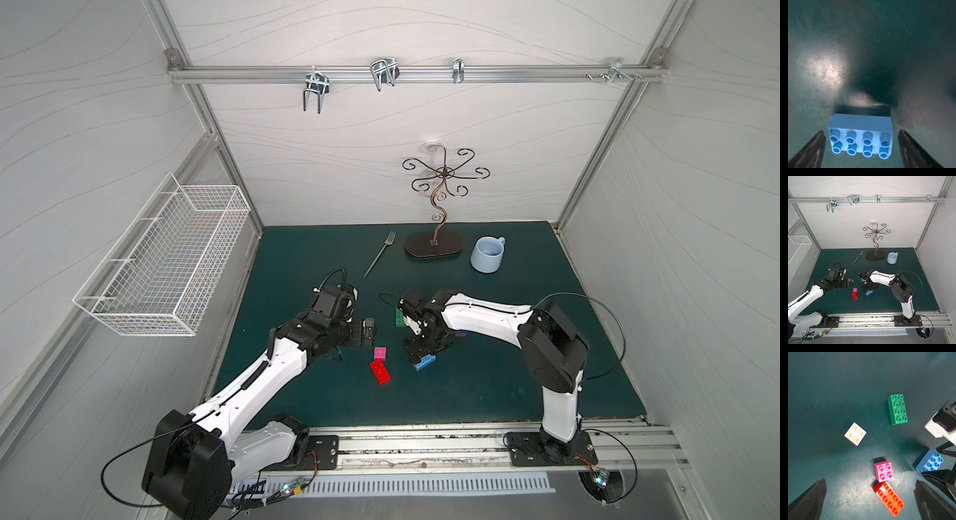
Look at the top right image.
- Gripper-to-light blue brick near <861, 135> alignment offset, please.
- Right by 1mm, up by 8mm
